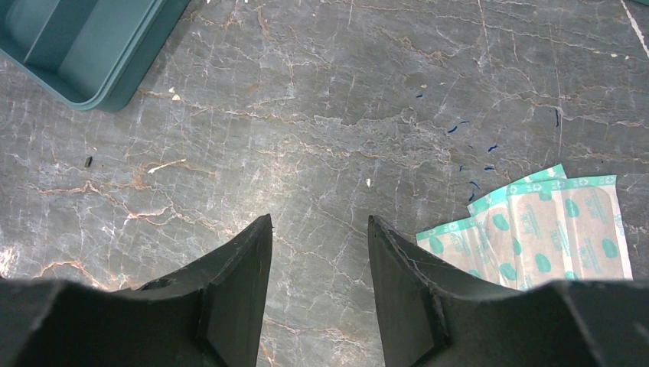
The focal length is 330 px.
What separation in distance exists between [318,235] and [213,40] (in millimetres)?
168

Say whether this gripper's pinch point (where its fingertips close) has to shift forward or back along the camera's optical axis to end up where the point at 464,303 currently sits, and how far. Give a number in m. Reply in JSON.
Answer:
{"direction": "back", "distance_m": 0.102}

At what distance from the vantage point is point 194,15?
0.255 meters

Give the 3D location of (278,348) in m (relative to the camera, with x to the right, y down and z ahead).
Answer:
(-0.031, 0.118, 0.237)

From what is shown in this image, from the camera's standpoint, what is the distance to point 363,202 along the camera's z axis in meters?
0.228

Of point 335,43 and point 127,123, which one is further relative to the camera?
point 127,123

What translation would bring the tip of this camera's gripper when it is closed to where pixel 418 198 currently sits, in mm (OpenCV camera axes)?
(66, -8, 72)

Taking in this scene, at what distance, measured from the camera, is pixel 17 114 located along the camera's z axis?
0.283 metres

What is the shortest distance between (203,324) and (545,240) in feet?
0.704

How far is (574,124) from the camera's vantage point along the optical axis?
206 mm

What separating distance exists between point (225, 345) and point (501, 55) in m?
0.231

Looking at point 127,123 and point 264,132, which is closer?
point 264,132

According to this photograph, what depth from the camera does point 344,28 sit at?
0.234 meters

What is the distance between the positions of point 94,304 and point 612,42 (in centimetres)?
28.3

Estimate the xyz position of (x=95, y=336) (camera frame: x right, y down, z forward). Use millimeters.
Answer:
(-27, 18, 39)

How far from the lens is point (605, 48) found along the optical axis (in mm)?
204

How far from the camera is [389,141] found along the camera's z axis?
22.6cm

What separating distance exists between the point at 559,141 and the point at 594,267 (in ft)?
0.262

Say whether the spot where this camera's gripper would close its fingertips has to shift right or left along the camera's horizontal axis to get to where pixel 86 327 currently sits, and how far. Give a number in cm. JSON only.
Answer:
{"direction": "left", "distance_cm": 2.5}

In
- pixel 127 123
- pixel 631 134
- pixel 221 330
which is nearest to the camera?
pixel 221 330

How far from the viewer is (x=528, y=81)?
0.694ft

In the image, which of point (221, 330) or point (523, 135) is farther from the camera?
point (523, 135)

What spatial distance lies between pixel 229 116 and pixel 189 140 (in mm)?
37

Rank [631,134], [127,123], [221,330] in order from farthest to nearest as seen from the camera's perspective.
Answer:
[127,123] → [631,134] → [221,330]

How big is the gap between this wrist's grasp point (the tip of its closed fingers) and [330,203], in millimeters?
83

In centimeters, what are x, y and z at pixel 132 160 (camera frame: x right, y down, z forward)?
(-15.2, -2.0, 26.2)

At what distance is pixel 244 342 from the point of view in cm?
9.4
